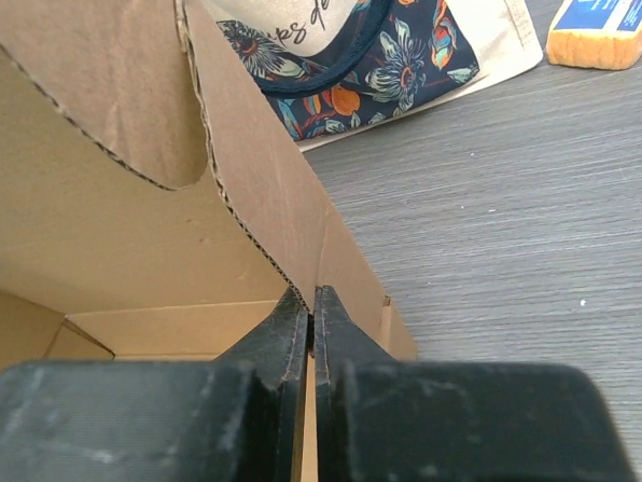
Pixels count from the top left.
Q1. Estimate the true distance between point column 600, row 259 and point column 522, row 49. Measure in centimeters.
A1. I get 22.2 cm.

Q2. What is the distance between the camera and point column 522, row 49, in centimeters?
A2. I'd say 38.3 cm.

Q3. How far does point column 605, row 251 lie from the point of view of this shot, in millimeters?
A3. Depth: 264 mm.

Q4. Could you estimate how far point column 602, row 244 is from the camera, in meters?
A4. It's 0.268 m away.

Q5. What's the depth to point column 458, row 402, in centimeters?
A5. Close to 3.3 cm.

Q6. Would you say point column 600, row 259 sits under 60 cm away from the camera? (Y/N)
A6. Y

